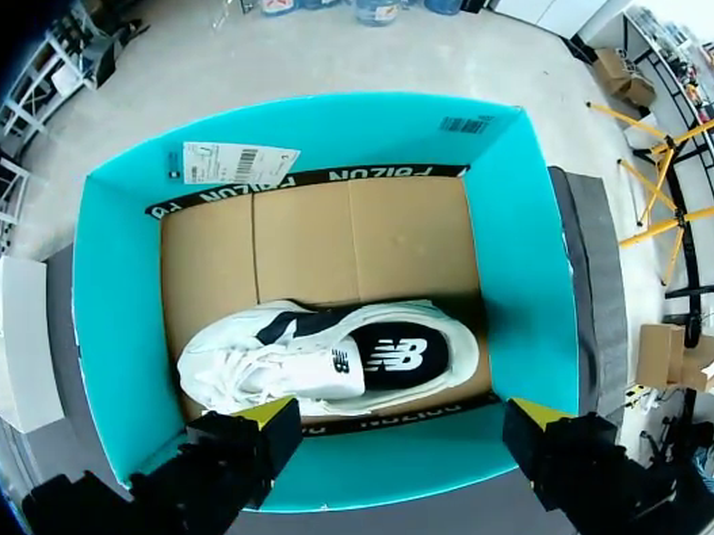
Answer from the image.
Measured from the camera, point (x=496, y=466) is 146 millimetres away.
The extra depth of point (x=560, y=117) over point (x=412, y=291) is 954 millimetres.
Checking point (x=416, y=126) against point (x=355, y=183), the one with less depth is point (x=416, y=126).
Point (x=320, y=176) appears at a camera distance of 304 millimetres.
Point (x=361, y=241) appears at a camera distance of 316 millimetres.
